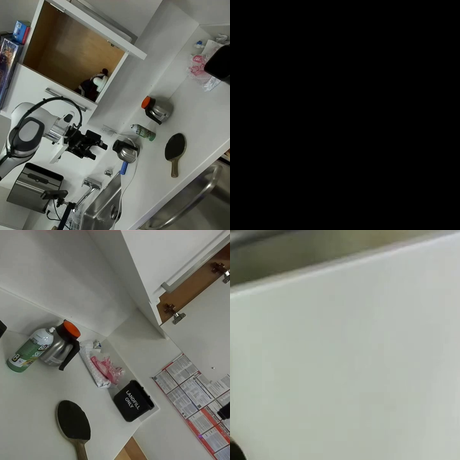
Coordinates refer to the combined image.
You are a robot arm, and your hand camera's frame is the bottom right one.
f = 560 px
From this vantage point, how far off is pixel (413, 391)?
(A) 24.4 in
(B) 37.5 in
A
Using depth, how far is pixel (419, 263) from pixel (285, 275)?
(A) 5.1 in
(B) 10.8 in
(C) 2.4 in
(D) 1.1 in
A
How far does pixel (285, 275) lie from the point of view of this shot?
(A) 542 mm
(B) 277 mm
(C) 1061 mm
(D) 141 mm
A
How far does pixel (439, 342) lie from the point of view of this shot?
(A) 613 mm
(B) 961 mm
A
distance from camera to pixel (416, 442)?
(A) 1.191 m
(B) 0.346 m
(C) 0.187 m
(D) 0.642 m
D
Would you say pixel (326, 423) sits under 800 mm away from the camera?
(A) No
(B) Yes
B
